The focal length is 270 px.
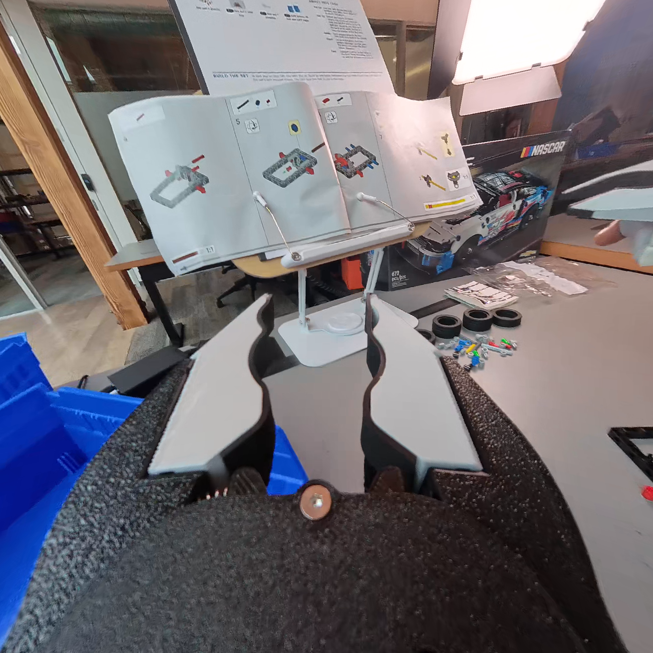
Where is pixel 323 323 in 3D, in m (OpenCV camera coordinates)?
(-0.006, -0.005, 0.516)

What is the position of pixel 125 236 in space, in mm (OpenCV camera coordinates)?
(-2261, -1015, 3079)

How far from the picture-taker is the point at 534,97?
1.751 ft

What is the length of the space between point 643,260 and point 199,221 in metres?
0.416

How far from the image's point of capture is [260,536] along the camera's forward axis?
0.047 meters

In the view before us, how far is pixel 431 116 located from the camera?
17.69 inches

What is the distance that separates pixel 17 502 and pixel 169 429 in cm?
35.4

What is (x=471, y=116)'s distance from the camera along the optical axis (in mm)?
580

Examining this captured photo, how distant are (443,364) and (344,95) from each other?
0.443 meters

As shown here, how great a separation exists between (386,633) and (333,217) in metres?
0.383

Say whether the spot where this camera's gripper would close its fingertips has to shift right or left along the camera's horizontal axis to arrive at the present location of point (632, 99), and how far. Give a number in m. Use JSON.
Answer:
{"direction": "right", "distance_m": 0.959}

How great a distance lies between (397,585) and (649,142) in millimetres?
1659

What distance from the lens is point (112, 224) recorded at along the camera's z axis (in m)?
2.984

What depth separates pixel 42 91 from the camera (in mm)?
2419

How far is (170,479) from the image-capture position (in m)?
0.059

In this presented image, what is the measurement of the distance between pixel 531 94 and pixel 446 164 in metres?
0.282

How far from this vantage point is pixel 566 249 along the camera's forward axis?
639 millimetres

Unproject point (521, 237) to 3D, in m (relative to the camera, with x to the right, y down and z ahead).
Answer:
(0.444, -0.203, 0.622)

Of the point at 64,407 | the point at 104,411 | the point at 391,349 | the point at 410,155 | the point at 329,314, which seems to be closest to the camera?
the point at 391,349

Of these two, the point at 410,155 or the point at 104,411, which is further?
the point at 410,155

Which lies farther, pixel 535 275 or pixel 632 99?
pixel 632 99

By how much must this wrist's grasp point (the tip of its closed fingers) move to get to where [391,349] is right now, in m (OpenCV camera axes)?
(0.023, 0.023, -0.055)

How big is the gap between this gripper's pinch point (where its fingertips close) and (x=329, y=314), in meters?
0.398

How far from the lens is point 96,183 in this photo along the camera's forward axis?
110.09 inches

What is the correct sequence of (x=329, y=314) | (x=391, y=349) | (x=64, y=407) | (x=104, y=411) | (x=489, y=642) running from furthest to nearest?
(x=329, y=314) → (x=64, y=407) → (x=104, y=411) → (x=391, y=349) → (x=489, y=642)

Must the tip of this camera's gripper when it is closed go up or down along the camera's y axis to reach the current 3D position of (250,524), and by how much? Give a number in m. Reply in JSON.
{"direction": "down", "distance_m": 0.050}

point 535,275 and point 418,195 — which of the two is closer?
point 418,195
